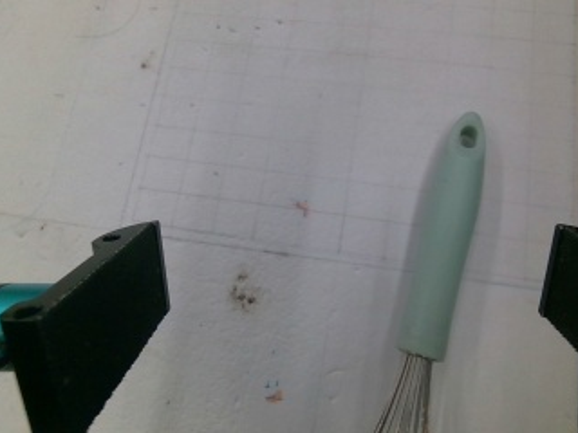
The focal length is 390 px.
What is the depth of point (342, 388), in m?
0.188
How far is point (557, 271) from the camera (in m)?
0.091
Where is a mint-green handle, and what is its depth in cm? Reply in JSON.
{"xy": [454, 193], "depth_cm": 19.3}
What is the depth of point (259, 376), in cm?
19.3
